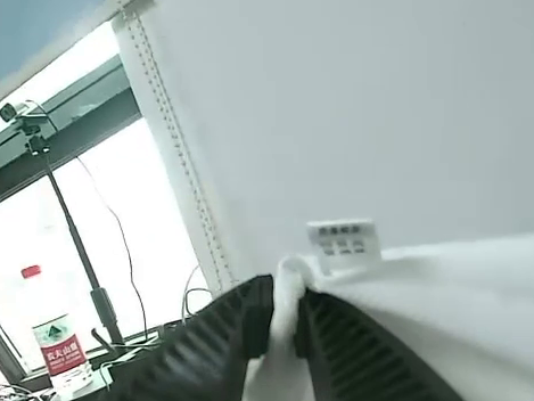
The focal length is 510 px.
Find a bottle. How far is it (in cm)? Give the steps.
Pixel: (65, 359)
Edge pixels: (25, 268), (77, 389)
Apparent size = sqrt((77 - 25)^2 + (389 - 268)^2) = 132 px
Actual size: about 23.3 cm
Distance = focal length * actual size / apparent size = 510 * 23.3 / 132 = 90.0 cm
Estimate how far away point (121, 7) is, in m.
0.680
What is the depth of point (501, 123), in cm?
50.6
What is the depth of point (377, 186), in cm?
58.6
